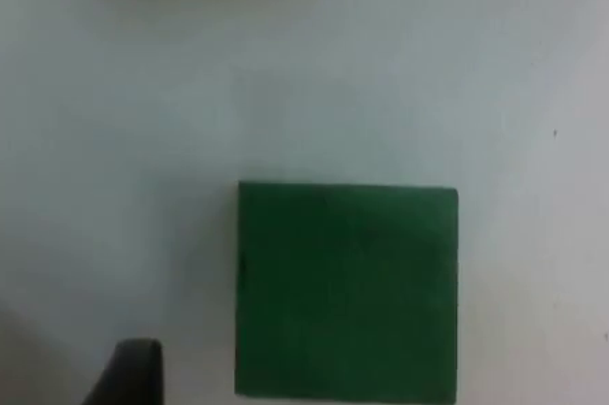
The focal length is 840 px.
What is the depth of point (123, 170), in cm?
24.1
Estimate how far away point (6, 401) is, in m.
0.243
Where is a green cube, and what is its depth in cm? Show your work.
Position in the image: (346, 308)
Opposite edges: (237, 292), (456, 296)
Size in the image = √((456 - 237)² + (296 - 292)²) = 219 px
Physical size ≈ 4.9 cm
Distance = focal length · physical size / size in the image = 840 · 4.9 / 219 = 18.8 cm
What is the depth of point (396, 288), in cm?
18.9
